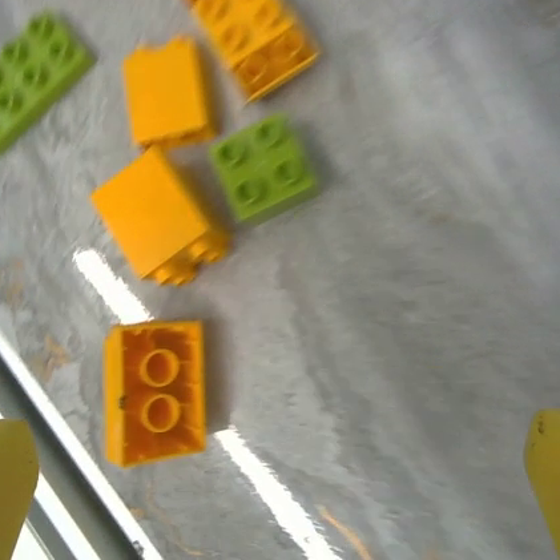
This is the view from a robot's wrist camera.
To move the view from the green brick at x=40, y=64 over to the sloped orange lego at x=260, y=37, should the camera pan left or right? right
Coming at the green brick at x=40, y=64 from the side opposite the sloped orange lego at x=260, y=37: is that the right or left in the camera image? left
